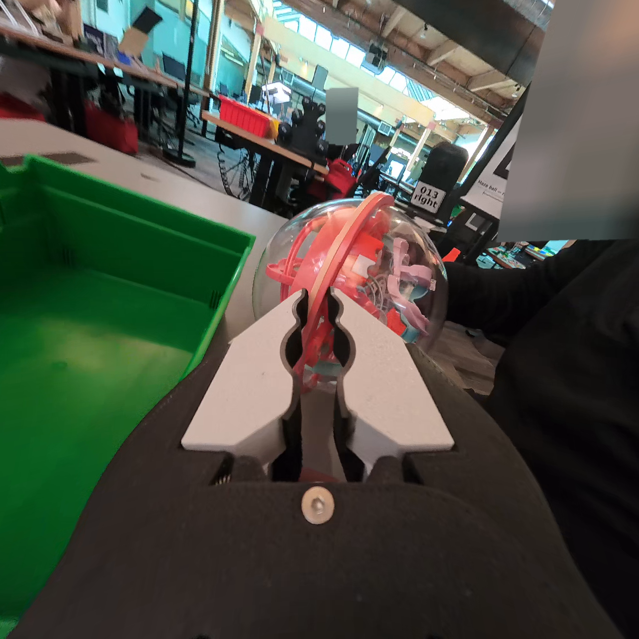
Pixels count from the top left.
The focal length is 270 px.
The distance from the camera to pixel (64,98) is 225.1 centimetres.
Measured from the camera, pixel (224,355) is 9.0 centimetres away.
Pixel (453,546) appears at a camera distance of 4.4 centimetres.
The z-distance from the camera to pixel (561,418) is 25.5 centimetres.
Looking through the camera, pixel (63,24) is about 224.7 centimetres away.
